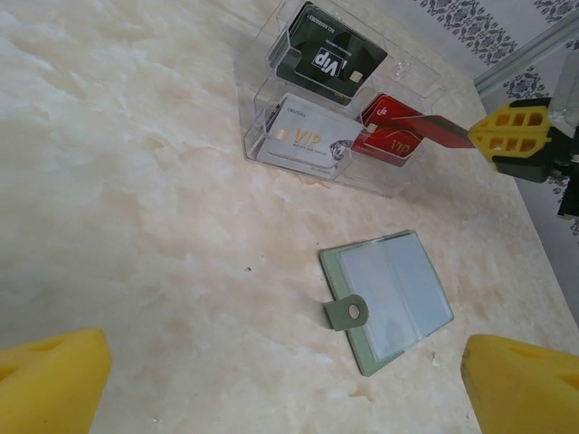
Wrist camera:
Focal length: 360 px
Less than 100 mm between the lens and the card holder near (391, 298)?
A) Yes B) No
B

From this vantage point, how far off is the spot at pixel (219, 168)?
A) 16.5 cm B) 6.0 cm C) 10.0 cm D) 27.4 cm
D

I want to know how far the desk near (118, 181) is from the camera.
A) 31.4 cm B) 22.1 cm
B

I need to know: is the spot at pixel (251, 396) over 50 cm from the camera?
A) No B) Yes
A

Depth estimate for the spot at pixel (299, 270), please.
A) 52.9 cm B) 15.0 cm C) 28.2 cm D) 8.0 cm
C

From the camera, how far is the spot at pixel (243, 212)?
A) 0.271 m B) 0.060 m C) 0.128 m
A

